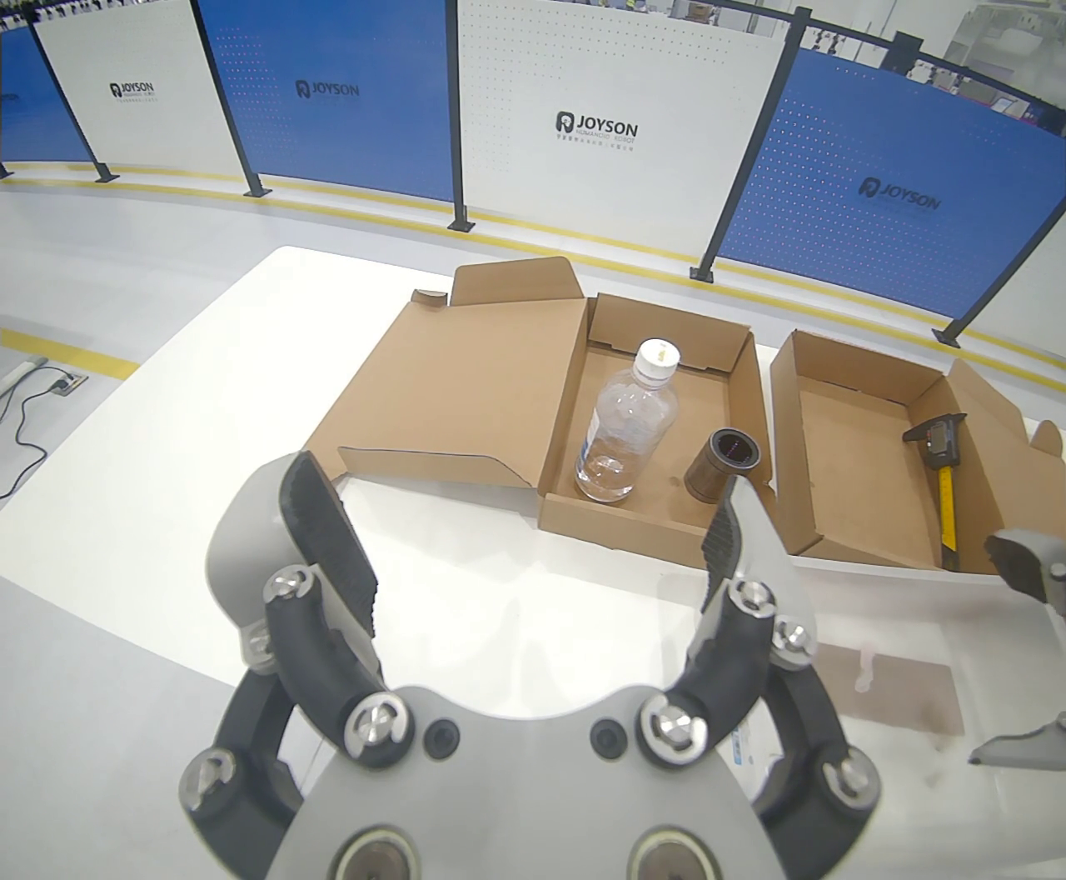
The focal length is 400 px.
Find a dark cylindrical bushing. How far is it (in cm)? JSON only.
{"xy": [730, 450], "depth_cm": 40.0}
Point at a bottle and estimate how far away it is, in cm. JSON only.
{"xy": [635, 411], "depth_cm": 31.6}
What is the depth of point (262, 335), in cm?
54.5
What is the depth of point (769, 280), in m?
2.186
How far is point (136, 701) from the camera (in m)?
0.838
